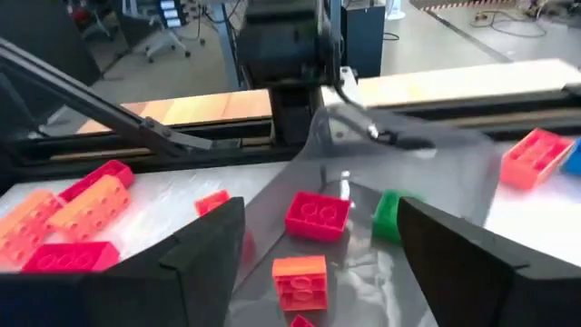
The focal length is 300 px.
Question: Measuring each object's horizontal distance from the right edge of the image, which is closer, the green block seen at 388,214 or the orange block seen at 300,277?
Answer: the green block

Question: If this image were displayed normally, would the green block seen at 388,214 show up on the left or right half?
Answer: right

